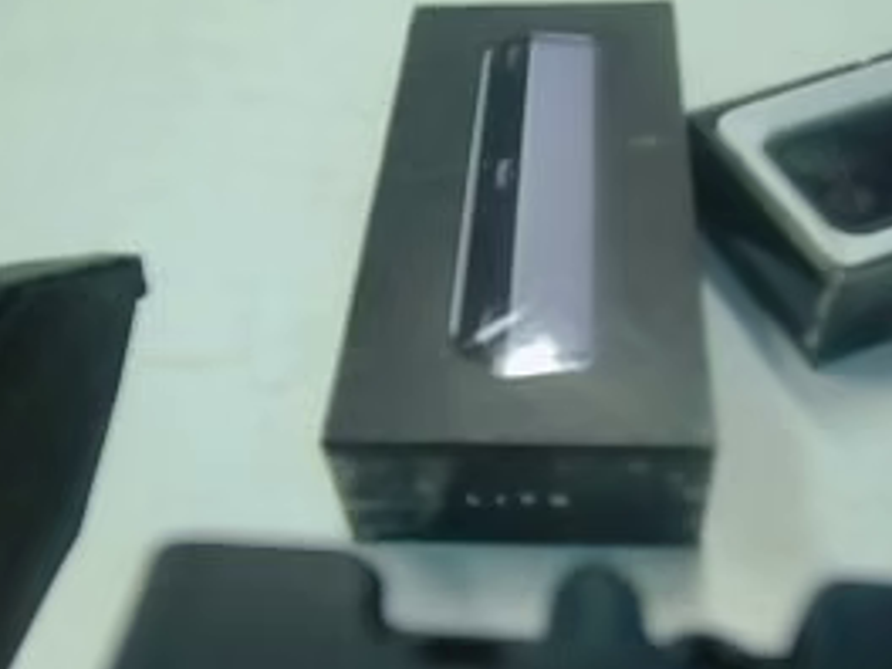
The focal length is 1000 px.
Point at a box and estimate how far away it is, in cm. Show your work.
Location: (525, 366)
Opposite edges: (359, 273), (697, 273)
Apparent size = 697 - 359 = 338 px
Physical size ≈ 5.1 cm
Depth = focal length × physical size / apparent size = 1000 × 5.1 / 338 = 15.1 cm
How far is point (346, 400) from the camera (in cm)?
13.5
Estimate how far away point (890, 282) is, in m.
0.156
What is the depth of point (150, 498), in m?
0.158
